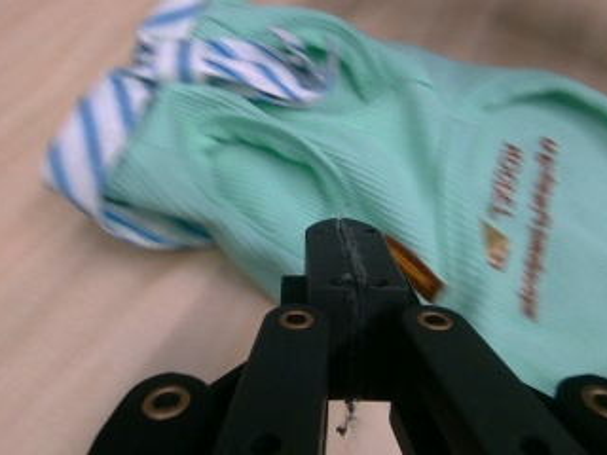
Which of the spot at (x=124, y=355) and the spot at (x=522, y=291) is at the greater distance from the camera? Use a full sentence.
Of the spot at (x=124, y=355) and the spot at (x=522, y=291), the one farther from the camera is the spot at (x=522, y=291).
Depth-wise, the spot at (x=158, y=313) or the spot at (x=435, y=36): which comes first? Use a full sentence.
Of the spot at (x=158, y=313) and the spot at (x=435, y=36), the shallower in depth is the spot at (x=158, y=313).
Estimate the distance that separates the spot at (x=351, y=313) and the spot at (x=124, y=355). Use a full sentence.
The segment joining the spot at (x=351, y=313) and the spot at (x=124, y=355) has a length of 104 millimetres.
Report the depth value at the spot at (x=395, y=173). Tell me briefly.
The depth of the spot at (x=395, y=173) is 167 millimetres.
need distance the spot at (x=522, y=291) to the spot at (x=435, y=36)
Use a full sentence.
The Euclidean distance from the spot at (x=522, y=291) to the spot at (x=435, y=36) measures 146 millimetres.
